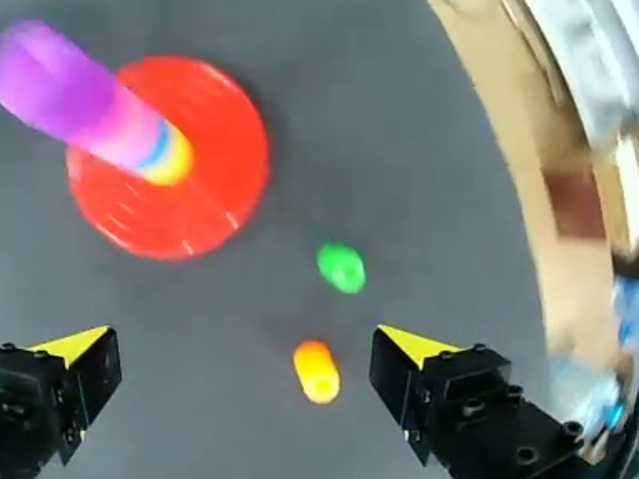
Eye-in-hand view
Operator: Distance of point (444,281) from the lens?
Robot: 13.3 inches or so.
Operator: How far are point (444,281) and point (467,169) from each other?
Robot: That's roughly 4.5 inches.
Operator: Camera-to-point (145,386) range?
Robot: Depth: 11.3 inches.
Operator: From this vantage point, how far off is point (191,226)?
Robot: The depth is 10.4 inches.
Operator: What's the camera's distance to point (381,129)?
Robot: I'd say 12.3 inches.
